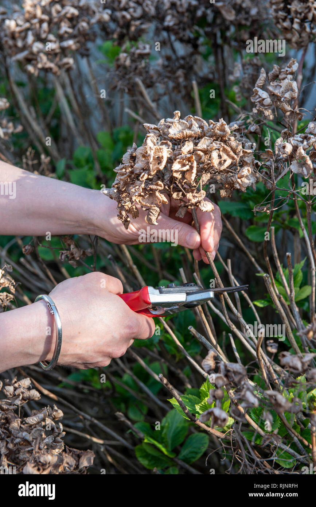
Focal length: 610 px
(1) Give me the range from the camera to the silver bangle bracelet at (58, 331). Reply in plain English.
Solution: In camera coordinates, the silver bangle bracelet at (58, 331) has a depth of 54.9 centimetres.
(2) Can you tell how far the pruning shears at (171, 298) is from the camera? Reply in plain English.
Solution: The scene depth at the pruning shears at (171, 298) is 56.9 centimetres.
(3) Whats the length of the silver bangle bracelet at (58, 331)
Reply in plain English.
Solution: The length of the silver bangle bracelet at (58, 331) is about 6.6 centimetres.
